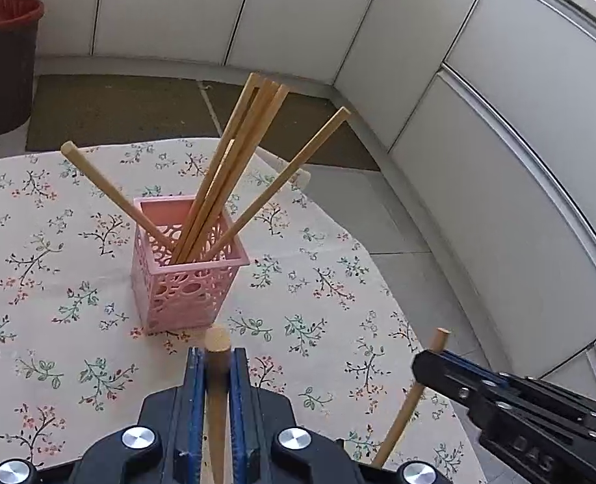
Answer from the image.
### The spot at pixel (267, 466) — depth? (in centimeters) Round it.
7 cm.

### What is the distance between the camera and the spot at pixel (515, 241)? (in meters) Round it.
0.80 m.

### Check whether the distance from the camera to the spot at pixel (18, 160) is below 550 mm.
Yes.

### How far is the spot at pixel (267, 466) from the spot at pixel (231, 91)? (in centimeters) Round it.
128 cm.

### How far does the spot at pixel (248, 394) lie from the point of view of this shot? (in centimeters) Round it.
9 cm.

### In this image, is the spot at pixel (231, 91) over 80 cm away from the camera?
Yes.

